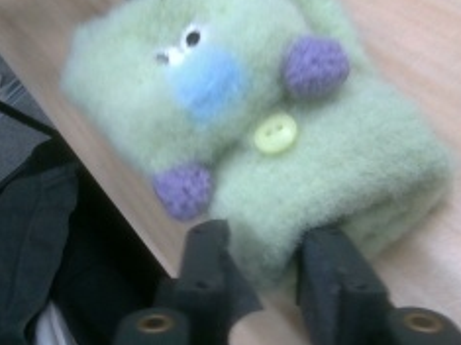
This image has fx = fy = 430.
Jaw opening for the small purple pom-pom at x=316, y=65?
1.6 cm.
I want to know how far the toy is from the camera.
10.9 cm.
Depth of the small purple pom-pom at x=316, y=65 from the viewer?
10.4 cm.
